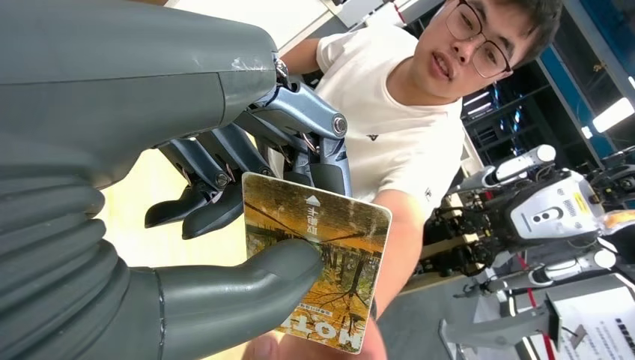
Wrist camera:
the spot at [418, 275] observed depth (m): 2.22
